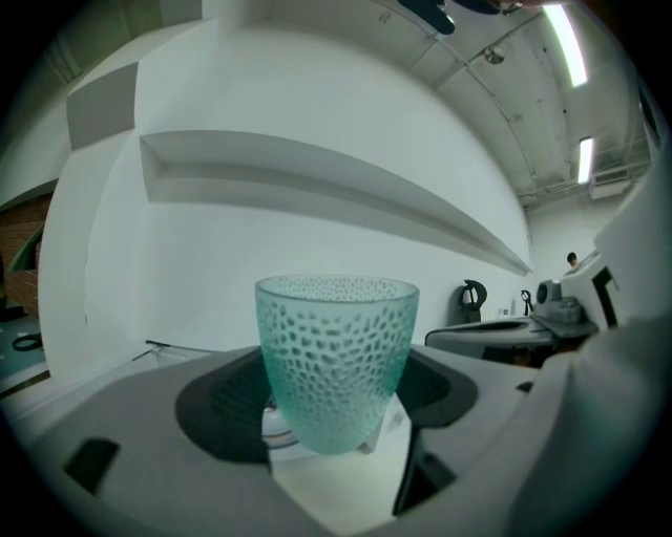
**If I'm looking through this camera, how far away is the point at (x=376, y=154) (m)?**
0.436 m.

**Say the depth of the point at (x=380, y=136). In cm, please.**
The point at (x=380, y=136) sits about 45.7 cm away.

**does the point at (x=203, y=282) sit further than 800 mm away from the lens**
no

